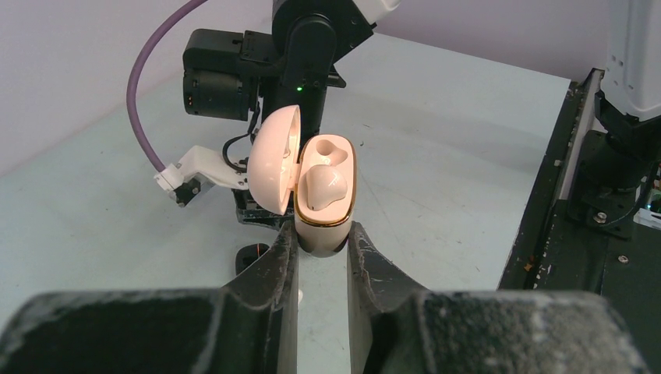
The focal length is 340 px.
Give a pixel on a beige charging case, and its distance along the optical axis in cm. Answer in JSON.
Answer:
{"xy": [322, 238], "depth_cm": 12.0}

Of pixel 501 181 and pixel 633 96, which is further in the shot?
pixel 501 181

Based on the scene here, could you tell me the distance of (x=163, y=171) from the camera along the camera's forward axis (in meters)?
0.290

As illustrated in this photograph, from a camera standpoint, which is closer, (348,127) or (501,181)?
(501,181)

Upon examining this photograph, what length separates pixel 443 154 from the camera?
1.689 ft

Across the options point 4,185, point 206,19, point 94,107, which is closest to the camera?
point 4,185

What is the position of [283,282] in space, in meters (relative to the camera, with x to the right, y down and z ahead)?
(-0.012, 0.023, 0.082)

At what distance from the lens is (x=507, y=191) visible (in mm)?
465

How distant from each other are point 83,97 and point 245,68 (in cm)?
49.3

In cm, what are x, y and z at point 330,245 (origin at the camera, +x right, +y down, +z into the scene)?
(-0.1, 2.1, 12.3)

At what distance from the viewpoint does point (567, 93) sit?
61.3 cm

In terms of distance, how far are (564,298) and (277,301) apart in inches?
1.85

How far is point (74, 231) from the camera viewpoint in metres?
0.448

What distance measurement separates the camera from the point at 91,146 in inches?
22.16

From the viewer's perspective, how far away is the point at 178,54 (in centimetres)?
70.1

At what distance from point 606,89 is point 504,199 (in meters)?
0.167

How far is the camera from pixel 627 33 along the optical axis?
0.979ft

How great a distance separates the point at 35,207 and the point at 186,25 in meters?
0.443
